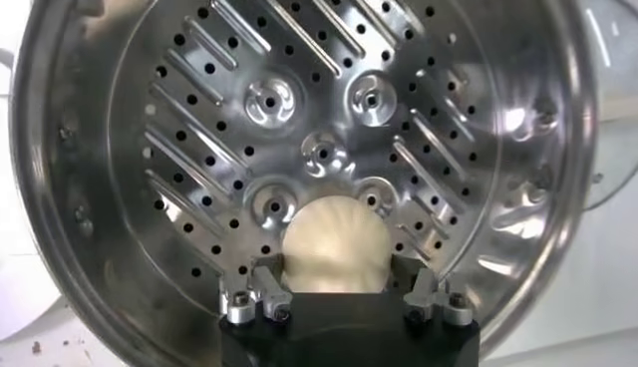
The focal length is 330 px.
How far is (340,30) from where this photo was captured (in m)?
0.22

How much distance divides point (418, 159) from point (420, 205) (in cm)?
3.6

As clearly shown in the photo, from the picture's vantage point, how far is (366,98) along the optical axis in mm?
231

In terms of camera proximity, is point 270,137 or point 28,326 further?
point 28,326

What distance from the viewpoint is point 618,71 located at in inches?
16.65

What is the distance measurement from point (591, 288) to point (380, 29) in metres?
0.52

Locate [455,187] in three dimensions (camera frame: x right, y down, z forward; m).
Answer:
(0.103, 0.002, 0.253)

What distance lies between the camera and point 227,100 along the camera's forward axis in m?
0.22

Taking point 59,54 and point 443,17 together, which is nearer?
point 59,54

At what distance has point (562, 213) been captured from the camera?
0.20 meters

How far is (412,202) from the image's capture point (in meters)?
0.25

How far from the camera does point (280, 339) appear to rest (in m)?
0.13

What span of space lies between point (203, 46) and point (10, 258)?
12.92 inches

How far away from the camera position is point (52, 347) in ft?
1.20

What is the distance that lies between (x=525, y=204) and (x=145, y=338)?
252 millimetres

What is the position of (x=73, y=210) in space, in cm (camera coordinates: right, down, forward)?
(-12.9, 1.3, 16.7)

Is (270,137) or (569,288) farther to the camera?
(569,288)
